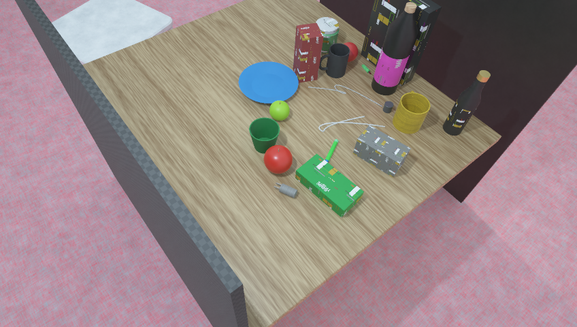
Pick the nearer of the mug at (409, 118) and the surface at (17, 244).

The mug at (409, 118).

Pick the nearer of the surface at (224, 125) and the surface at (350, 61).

The surface at (224, 125).

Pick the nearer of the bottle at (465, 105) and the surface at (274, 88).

The bottle at (465, 105).

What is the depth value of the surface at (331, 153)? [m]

1.17 m.

